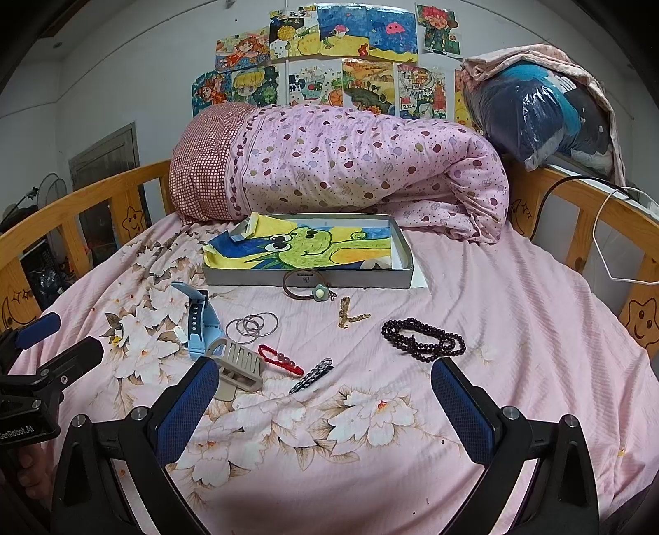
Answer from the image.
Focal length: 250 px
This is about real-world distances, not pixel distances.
The point at 173,182 and the point at 510,266 are 87 cm apart.
Between the point at 266,76 and the point at 510,266, the one closer to the camera is the point at 510,266.
The point at 332,455 appears at a camera distance of 18 cm.
The distance from the camera to the point at 136,331 is 30 cm.
The camera sees the point at 439,111 at a depth of 99 cm.
The camera is separated from the point at 173,182 by 60 cm.
The camera's distance to the point at 438,270 comes out to 41 cm.
